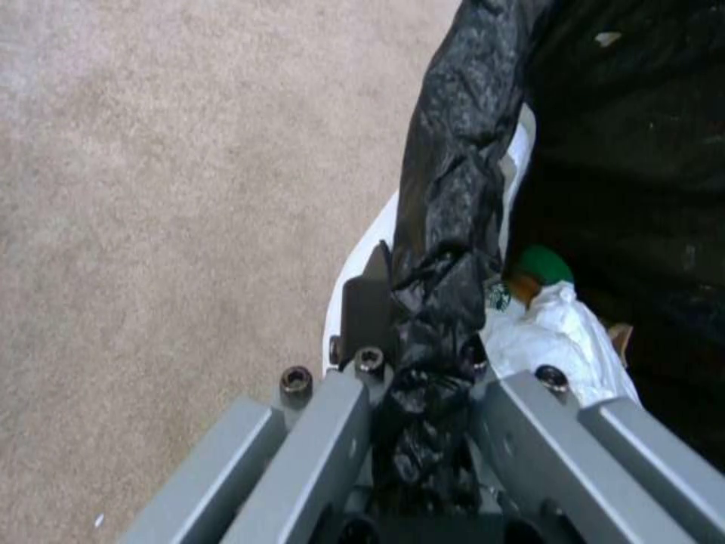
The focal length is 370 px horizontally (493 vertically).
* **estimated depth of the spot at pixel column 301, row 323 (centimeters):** 49
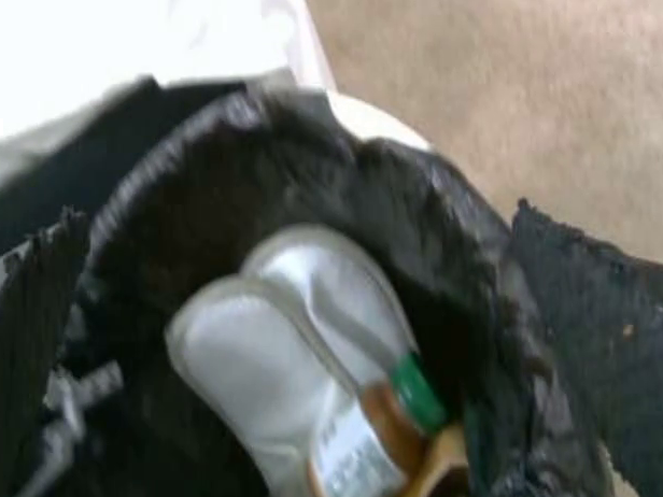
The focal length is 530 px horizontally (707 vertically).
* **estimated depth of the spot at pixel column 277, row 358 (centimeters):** 36
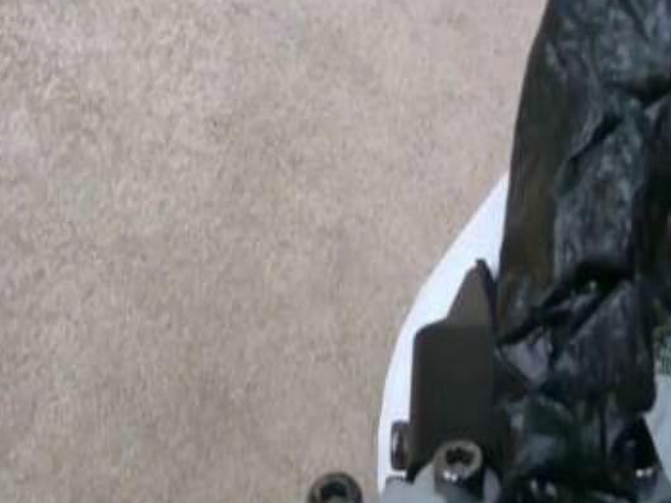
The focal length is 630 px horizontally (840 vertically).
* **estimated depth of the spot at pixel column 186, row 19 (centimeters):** 64
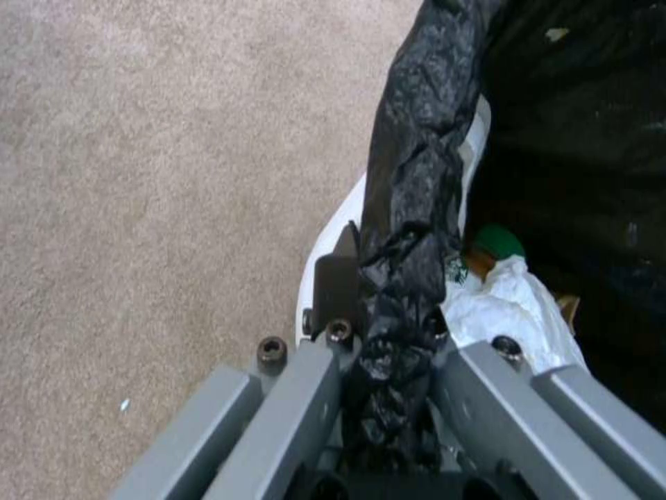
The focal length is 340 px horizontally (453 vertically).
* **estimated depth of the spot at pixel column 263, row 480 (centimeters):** 6
